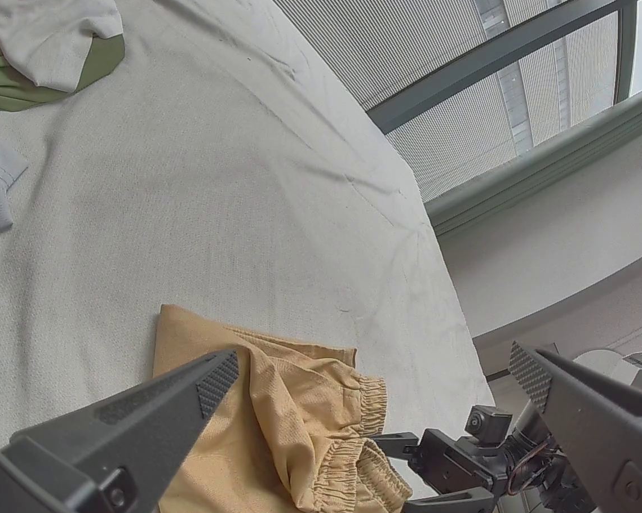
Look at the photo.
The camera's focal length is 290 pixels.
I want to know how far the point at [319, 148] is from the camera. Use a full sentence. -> The point at [319, 148] sits 566 millimetres from the camera.
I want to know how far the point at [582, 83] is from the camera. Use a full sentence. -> The point at [582, 83] sits 1052 millimetres from the camera.
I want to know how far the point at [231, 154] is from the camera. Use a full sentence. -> The point at [231, 154] sits 343 millimetres from the camera.
